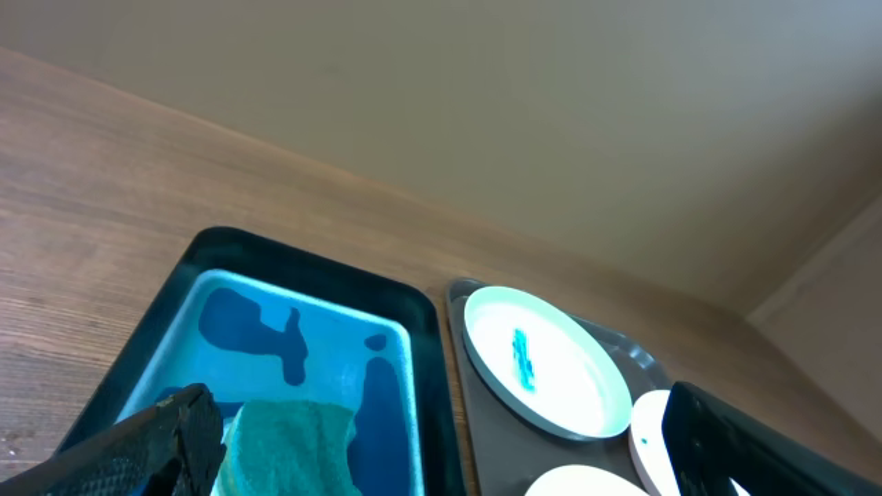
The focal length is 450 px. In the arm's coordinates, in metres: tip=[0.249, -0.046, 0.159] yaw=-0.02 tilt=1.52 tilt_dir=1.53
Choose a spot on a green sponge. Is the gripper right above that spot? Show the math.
Green sponge: at (290, 436)
Spot straight below the gripper: below the image
Offset right in the image: about -0.014 m
Offset up in the image: about 0.087 m
Image right, in the arm's axes = (cos(yaw), sin(yaw)) = (cos(-0.02), sin(-0.02)) = (1.000, -0.020)
Image up, in the arm's axes = (-sin(yaw), cos(yaw)) = (0.020, 1.000)
Move = offset right * image right + offset up * image up = -0.014 * (1.000, -0.020) + 0.087 * (0.020, 1.000) = (-0.012, 0.087) m
Goal = tip + move = (0.249, -0.046) + (-0.012, 0.087) = (0.237, 0.041) m
Length of the move = sqrt((-0.012)^2 + 0.087^2) = 0.088 m
Lined up (within 0.02 m)? 0.088 >= 0.02, so no
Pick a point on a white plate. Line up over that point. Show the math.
White plate: at (573, 397)
Spot straight below the gripper: below the image
Offset right in the image: about 0.227 m
Offset up in the image: about 0.236 m
Image right, in the arm's axes = (cos(yaw), sin(yaw)) = (cos(-0.02), sin(-0.02)) = (1.000, -0.020)
Image up, in the arm's axes = (-sin(yaw), cos(yaw)) = (0.020, 1.000)
Move = offset right * image right + offset up * image up = 0.227 * (1.000, -0.020) + 0.236 * (0.020, 1.000) = (0.232, 0.231) m
Goal = tip + move = (0.249, -0.046) + (0.232, 0.231) = (0.481, 0.185) m
Length of the move = sqrt(0.232^2 + 0.231^2) = 0.327 m
Lined up to begin with (within 0.02 m)? 0.327 >= 0.02, so no
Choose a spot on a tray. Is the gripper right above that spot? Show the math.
Tray: at (518, 452)
Spot straight below the gripper: below the image
Offset right in the image: about 0.154 m
Offset up in the image: about 0.153 m
Image right, in the arm's axes = (cos(yaw), sin(yaw)) = (cos(-0.02), sin(-0.02)) = (1.000, -0.020)
Image up, in the arm's axes = (-sin(yaw), cos(yaw)) = (0.020, 1.000)
Move = offset right * image right + offset up * image up = 0.154 * (1.000, -0.020) + 0.153 * (0.020, 1.000) = (0.157, 0.150) m
Goal = tip + move = (0.249, -0.046) + (0.157, 0.150) = (0.406, 0.104) m
Length of the move = sqrt(0.157^2 + 0.150^2) = 0.217 m
Lined up (within 0.02 m)? 0.217 >= 0.02, so no
